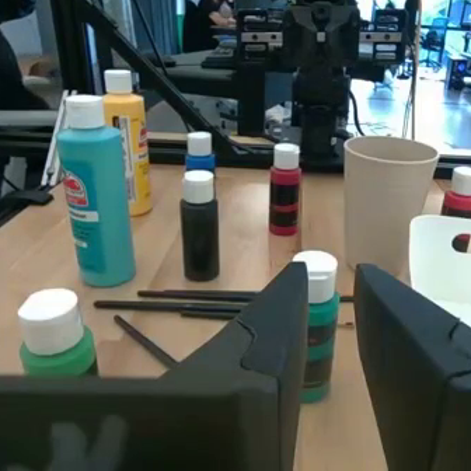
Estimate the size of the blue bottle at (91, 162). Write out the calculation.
True span: about 16.1 cm
Opposite edges: (84, 96), (105, 285)
Span in pixels = sqrt((105 - 84)^2 + (285 - 96)^2) = 190 px
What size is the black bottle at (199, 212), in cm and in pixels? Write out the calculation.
True span: about 10.2 cm
Opposite edges: (199, 170), (199, 281)
Span in pixels = 281 - 170 = 111 px
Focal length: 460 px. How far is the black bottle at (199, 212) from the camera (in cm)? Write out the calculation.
Depth = focal length * true span / span in pixels = 460 * 10.2 / 111 = 42.3 cm
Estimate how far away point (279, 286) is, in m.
0.090
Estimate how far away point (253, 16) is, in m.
0.499
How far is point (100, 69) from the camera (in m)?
0.695
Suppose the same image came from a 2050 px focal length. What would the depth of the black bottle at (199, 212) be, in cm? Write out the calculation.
Depth = focal length * true span / span in pixels = 2050 * 10.2 / 111 = 188.4 cm
